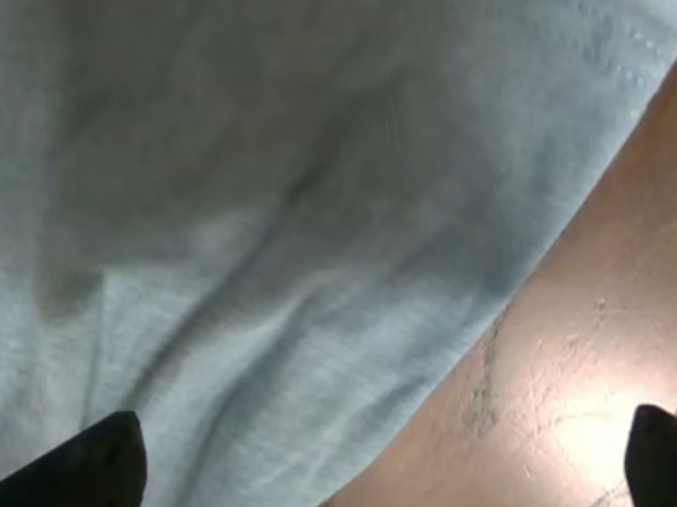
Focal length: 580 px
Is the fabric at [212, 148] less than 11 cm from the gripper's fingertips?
Yes
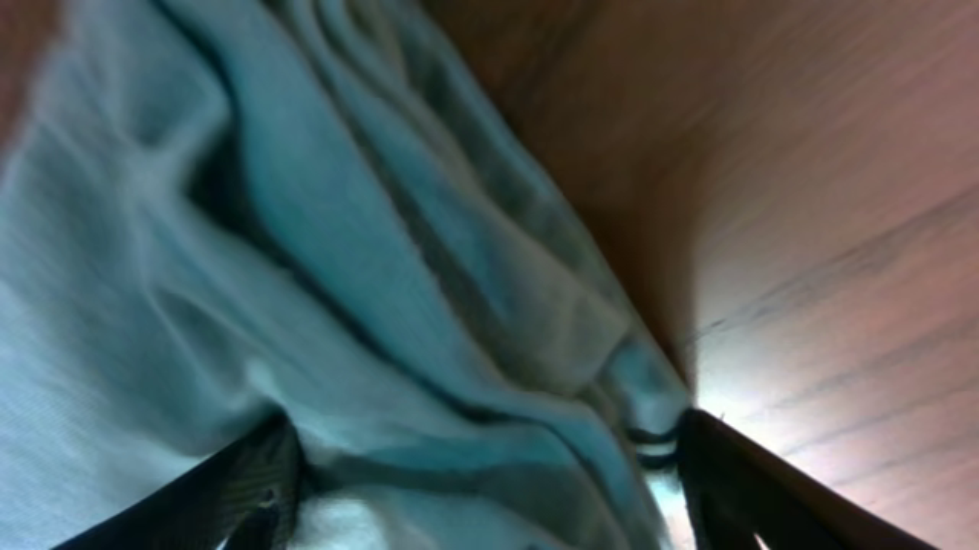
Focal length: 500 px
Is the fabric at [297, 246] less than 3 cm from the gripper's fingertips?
No
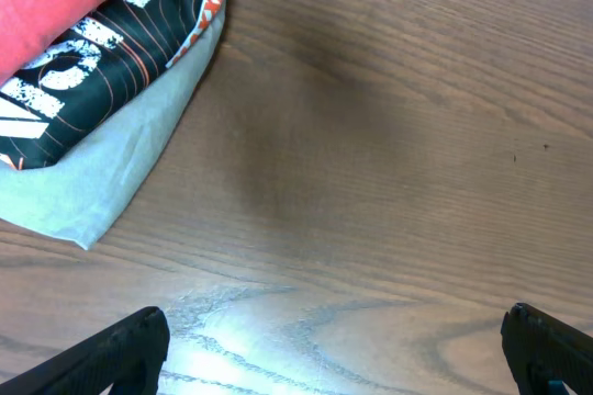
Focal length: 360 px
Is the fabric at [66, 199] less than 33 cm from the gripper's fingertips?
Yes
